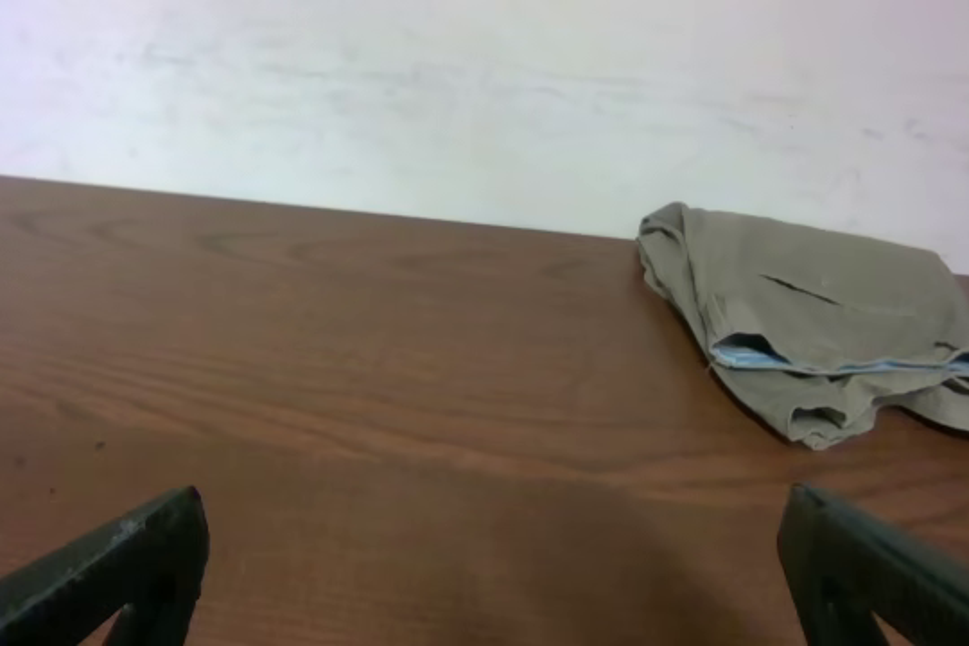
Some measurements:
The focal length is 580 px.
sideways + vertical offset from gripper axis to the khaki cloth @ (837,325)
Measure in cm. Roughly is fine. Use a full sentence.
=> The in-plane displacement from the gripper axis to the khaki cloth @ (837,325) amounts to 26 cm right and 11 cm down.
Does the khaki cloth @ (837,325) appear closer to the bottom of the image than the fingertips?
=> No.
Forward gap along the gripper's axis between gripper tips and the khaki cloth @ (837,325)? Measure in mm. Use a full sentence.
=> The approach depth from the fingertips to the khaki cloth @ (837,325) is about 326 mm.
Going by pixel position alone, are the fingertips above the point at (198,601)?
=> Yes.
